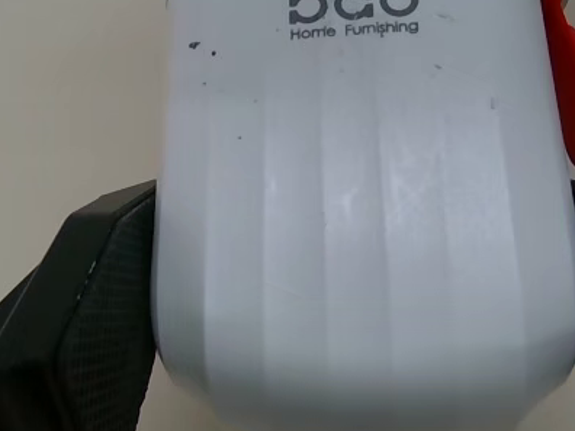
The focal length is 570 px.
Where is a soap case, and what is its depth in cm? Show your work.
Location: (369, 195)
Edge pixels: (163, 165), (570, 188)
Apparent span = √((570 - 163)² + (188 - 165)²) = 408 px
Physical span ≈ 5.8 cm
Distance = focal length · physical span / apparent span = 570 · 5.8 / 408 = 8.1 cm
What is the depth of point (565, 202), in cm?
7.7
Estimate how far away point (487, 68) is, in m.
0.082
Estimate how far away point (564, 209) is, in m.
0.076
